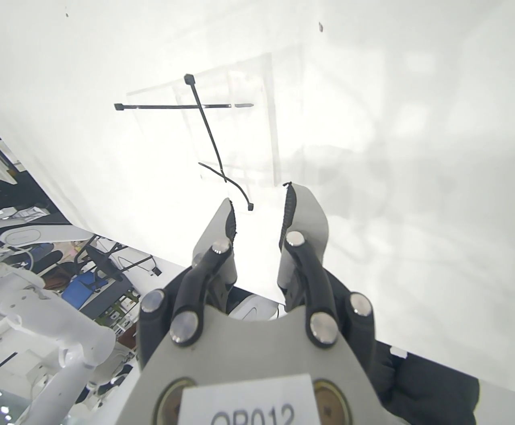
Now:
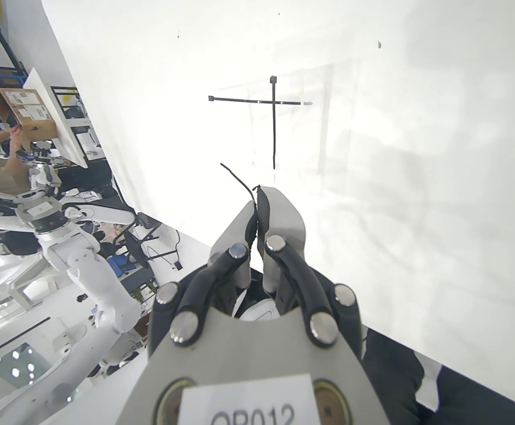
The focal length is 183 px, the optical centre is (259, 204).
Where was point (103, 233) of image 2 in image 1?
[60, 253]
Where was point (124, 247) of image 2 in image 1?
[90, 262]
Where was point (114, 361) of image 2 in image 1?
[104, 380]
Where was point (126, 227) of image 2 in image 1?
[86, 242]
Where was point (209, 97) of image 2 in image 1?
[116, 106]
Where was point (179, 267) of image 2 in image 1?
[158, 272]
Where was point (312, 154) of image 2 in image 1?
[264, 163]
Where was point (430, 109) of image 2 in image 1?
[387, 109]
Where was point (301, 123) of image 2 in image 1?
[246, 128]
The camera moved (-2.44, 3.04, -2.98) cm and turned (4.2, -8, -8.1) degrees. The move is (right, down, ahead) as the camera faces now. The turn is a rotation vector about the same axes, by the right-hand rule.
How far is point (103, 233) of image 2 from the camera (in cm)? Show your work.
Match in image 1: (60, 253)
Lens distortion: too large to triangulate
Depth by eye ≈ 252.5 cm
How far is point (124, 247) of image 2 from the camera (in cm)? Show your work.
Match in image 1: (90, 262)
Lens distortion: too large to triangulate
Depth by eye ≈ 262.7 cm
